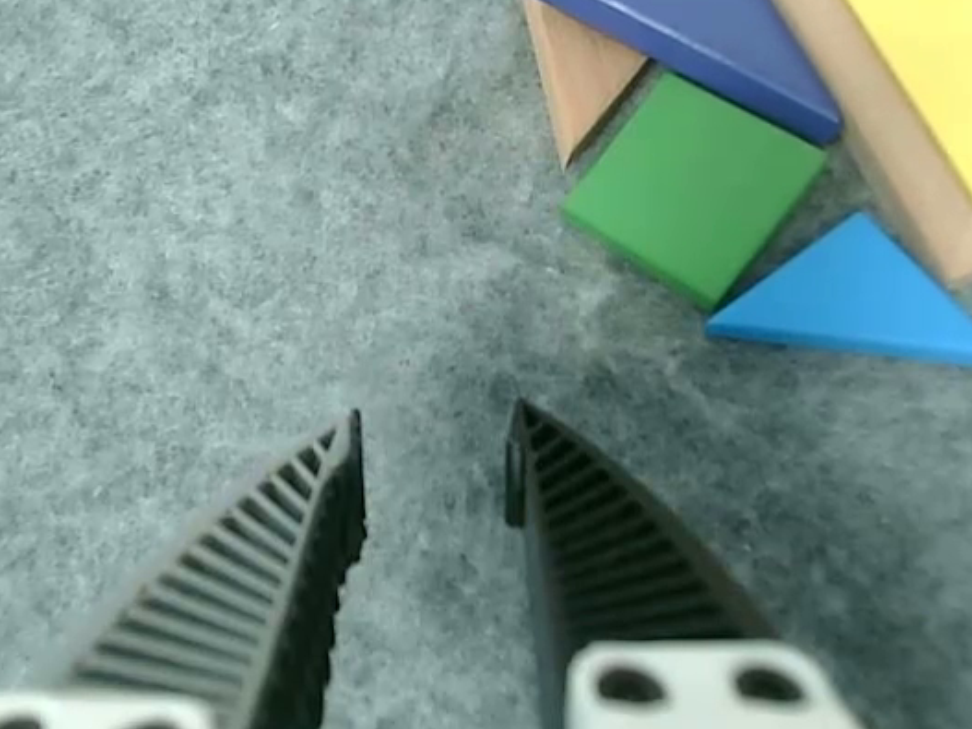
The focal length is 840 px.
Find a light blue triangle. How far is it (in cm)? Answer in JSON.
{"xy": [862, 296], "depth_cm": 13.5}
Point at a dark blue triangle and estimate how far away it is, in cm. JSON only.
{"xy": [685, 17], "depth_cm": 15.6}
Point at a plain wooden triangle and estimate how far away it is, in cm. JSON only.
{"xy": [578, 72], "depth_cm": 16.3}
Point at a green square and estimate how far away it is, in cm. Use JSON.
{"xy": [696, 187], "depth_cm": 14.8}
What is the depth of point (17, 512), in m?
0.169
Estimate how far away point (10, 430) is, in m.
0.173
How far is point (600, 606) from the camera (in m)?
0.087
